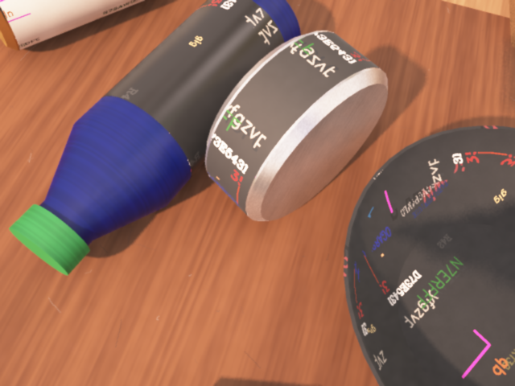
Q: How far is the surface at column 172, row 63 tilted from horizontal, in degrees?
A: 5 deg
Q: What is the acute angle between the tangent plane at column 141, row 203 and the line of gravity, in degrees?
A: 11 deg
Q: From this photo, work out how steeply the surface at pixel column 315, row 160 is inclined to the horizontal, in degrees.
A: 90 deg
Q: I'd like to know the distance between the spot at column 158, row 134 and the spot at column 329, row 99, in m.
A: 0.07 m
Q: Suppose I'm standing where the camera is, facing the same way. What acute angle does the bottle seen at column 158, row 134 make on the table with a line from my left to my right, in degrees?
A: 57 deg
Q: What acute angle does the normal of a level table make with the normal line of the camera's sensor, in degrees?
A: 29 deg
